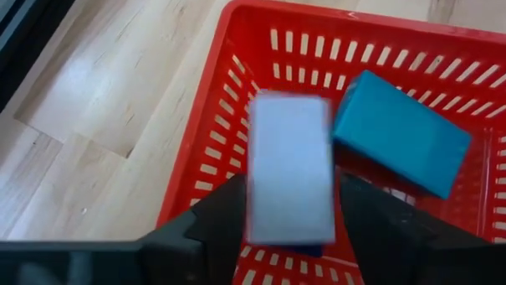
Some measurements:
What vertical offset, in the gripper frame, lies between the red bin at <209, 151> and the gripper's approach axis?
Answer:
up 1.1 cm
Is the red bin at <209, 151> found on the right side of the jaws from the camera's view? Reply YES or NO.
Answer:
NO
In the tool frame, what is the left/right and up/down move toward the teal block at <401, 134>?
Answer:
right 4.8 cm, up 1.6 cm
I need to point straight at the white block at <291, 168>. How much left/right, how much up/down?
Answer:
left 0.2 cm, up 0.9 cm
